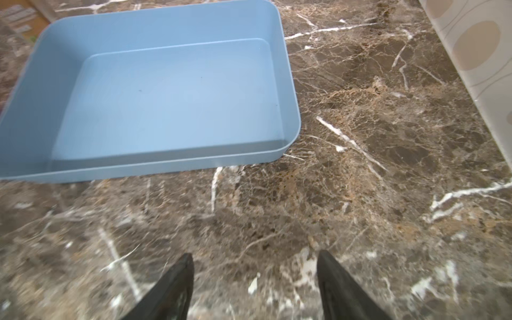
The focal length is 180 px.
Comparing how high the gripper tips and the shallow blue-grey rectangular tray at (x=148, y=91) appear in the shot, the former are lower.
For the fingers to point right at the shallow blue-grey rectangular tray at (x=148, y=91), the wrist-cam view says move up.
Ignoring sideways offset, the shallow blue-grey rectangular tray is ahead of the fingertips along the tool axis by 163 millimeters.
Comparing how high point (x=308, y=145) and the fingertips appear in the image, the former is higher.
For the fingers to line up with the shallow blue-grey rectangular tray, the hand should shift 130 millimeters to the left.
